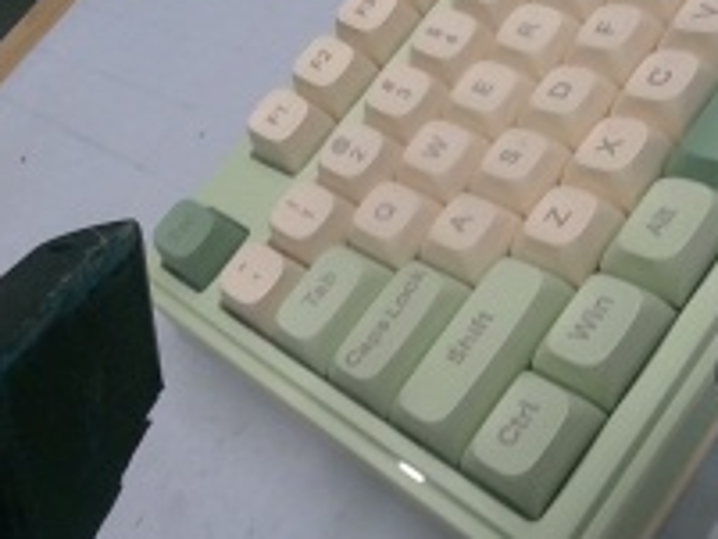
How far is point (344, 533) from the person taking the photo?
17.2 centimetres

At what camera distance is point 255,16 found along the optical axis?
1.036ft

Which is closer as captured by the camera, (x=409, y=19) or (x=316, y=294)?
(x=316, y=294)

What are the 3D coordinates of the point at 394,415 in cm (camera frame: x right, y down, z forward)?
(0.7, 2.9, 15.2)

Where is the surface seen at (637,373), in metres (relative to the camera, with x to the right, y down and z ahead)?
(0.051, 0.019, 0.138)

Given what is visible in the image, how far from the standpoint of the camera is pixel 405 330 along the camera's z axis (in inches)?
6.14

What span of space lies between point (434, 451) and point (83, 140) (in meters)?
0.24

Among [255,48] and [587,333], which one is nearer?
[587,333]

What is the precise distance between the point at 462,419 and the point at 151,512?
102mm

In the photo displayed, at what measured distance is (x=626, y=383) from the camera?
5.38 inches

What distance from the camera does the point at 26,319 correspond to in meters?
0.08

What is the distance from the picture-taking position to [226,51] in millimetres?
312

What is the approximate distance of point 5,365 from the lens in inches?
2.81

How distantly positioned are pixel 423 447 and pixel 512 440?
21 mm

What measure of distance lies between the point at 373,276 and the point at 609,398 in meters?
0.06

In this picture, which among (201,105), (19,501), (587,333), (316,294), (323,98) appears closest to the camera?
(19,501)

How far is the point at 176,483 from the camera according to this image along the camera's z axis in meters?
0.20
